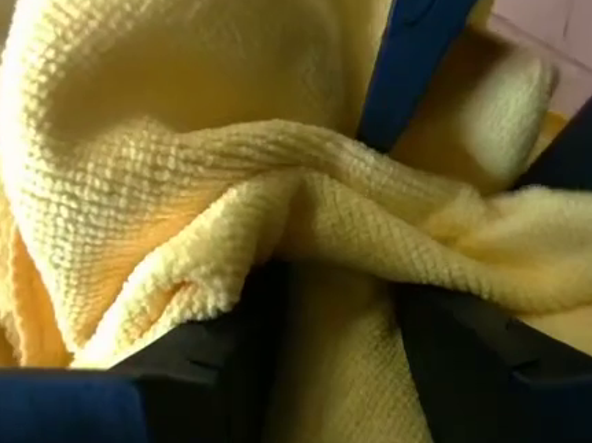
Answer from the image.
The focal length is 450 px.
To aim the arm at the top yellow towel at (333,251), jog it 0.2 in left and 0.7 in up.
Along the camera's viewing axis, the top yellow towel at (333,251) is 3.4 in out.
